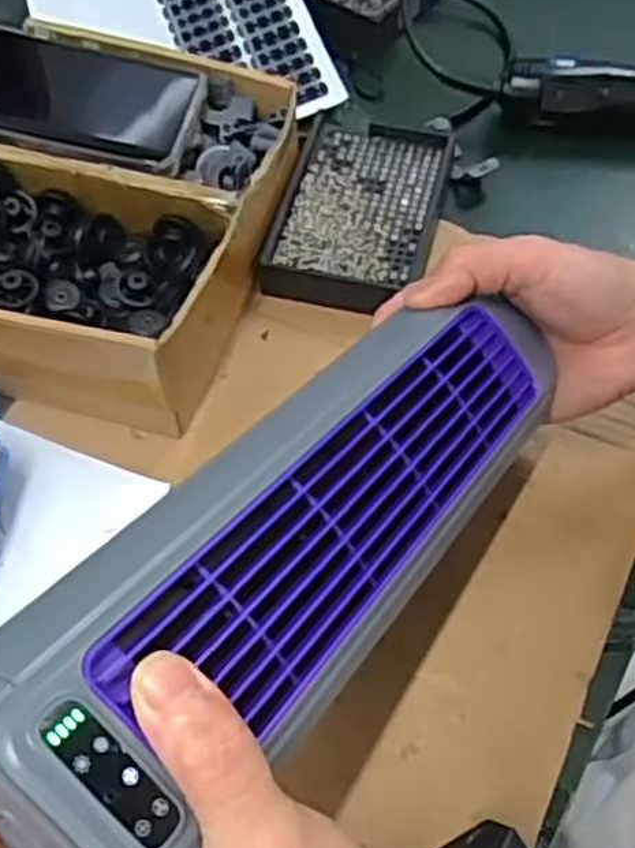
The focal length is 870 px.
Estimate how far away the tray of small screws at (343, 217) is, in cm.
52.7
